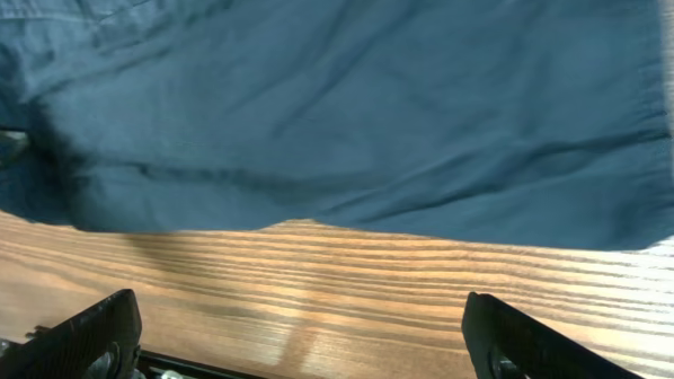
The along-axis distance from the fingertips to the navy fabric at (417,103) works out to 13.6 centimeters.
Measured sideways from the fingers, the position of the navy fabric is 6.1 centimeters to the right.
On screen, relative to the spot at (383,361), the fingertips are higher.
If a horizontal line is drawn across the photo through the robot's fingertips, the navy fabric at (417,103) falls above it.
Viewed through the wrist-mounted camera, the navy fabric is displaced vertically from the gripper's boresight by 2.2 centimeters up.
